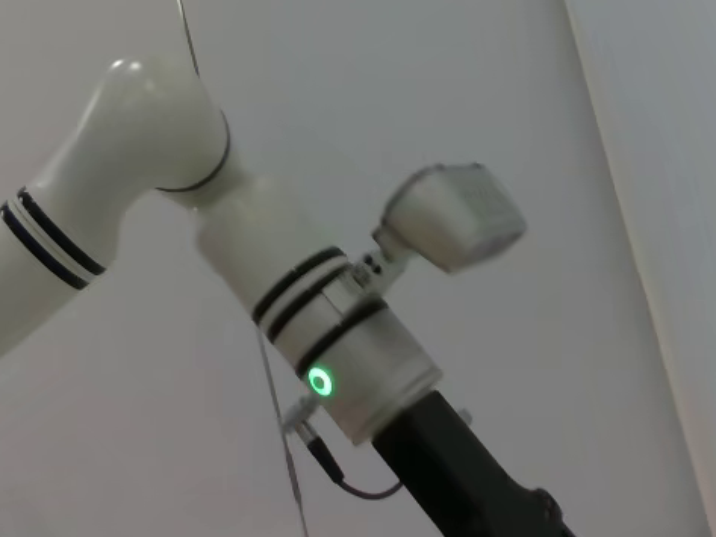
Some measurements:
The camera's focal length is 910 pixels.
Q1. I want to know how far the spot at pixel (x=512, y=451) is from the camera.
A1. 85.4 cm

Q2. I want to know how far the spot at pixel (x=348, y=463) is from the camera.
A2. 82.4 cm

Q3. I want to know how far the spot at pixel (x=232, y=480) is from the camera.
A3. 79.8 cm

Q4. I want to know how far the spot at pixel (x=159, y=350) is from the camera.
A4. 79.5 cm

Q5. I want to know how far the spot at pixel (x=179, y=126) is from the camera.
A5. 44.2 cm

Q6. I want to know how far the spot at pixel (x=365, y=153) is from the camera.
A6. 84.7 cm

